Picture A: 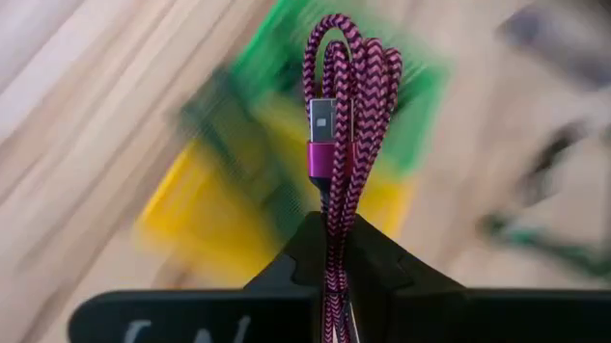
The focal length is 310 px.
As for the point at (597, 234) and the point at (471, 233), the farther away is the point at (597, 234).
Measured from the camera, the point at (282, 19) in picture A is 25.9 cm away.
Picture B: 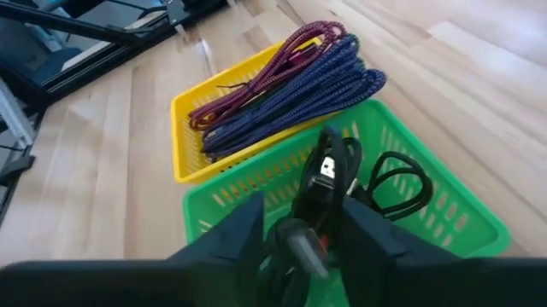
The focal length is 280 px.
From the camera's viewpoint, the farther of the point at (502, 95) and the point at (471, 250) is the point at (502, 95).
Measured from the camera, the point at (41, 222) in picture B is 33.1 cm away.
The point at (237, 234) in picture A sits 24.5 cm from the camera.
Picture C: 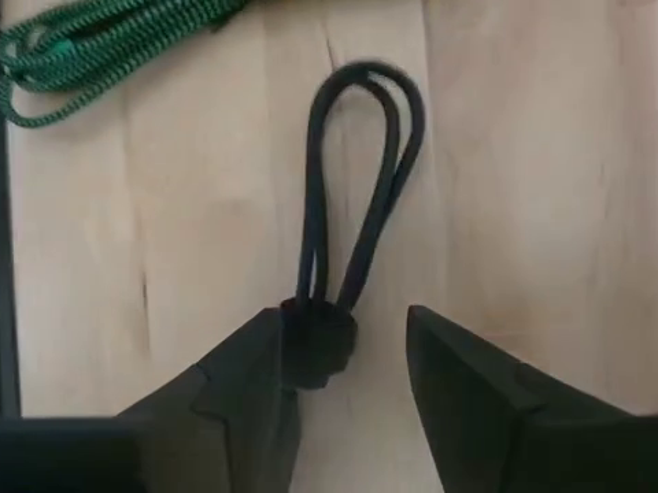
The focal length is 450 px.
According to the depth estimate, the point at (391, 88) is 12.4 cm from the camera.
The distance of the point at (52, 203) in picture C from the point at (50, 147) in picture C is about 2.0 cm.
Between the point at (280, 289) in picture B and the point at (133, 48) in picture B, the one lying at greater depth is the point at (133, 48) in picture B.
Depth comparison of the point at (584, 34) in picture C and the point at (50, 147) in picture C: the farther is the point at (50, 147) in picture C.
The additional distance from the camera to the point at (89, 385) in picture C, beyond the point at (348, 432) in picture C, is 2.1 cm.
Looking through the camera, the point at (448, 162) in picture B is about 20.1 cm away.
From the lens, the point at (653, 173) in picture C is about 11.0 cm away.
